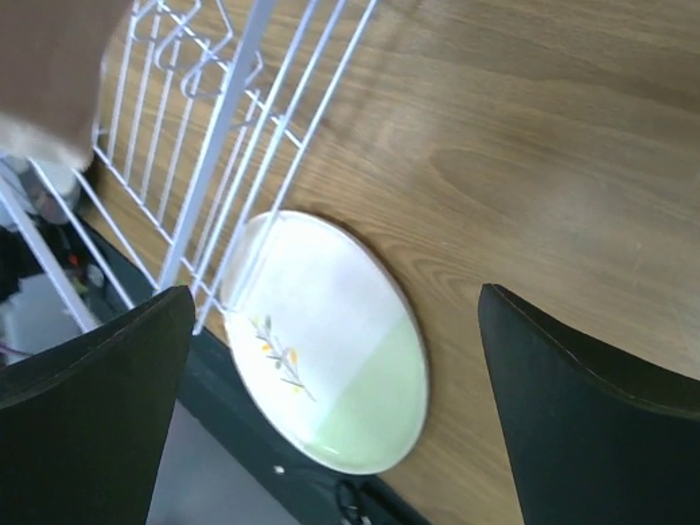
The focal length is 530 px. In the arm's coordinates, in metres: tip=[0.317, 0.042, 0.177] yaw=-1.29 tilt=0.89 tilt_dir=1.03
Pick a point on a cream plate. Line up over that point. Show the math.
Cream plate: pixel (326, 343)
Spot straight below the gripper: (547, 200)
Offset right in the image: about -0.156 m
Offset up in the image: about -0.131 m
Image right, in the arm's axes = (cos(yaw), sin(yaw)) = (cos(-1.29), sin(-1.29)) = (0.277, -0.961)
Image up, in the arm's axes = (-sin(yaw), cos(yaw)) = (0.961, 0.277)
Move = offset right * image right + offset up * image up = -0.156 * (0.277, -0.961) + (-0.131) * (0.961, 0.277) = (-0.169, 0.114) m
Goal = tip + move = (0.317, 0.042) + (-0.169, 0.114) = (0.148, 0.156) m
Distance to move = sqrt((-0.169)^2 + 0.114^2) = 0.204 m
Lined up before moving (within 0.02 m)? 0.204 >= 0.02, so no
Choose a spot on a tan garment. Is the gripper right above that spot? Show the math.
Tan garment: pixel (6, 51)
Spot straight below the gripper: (547, 200)
Offset right in the image: about -0.091 m
Offset up in the image: about 0.069 m
Image right, in the arm's axes = (cos(yaw), sin(yaw)) = (cos(-1.29), sin(-1.29)) = (0.277, -0.961)
Image up, in the arm's axes = (-sin(yaw), cos(yaw)) = (0.961, 0.277)
Move = offset right * image right + offset up * image up = -0.091 * (0.277, -0.961) + 0.069 * (0.961, 0.277) = (0.041, 0.107) m
Goal = tip + move = (0.317, 0.042) + (0.041, 0.107) = (0.358, 0.149) m
Distance to move = sqrt(0.041^2 + 0.107^2) = 0.115 m
Lined up (within 0.02 m)? 0.115 >= 0.02, so no
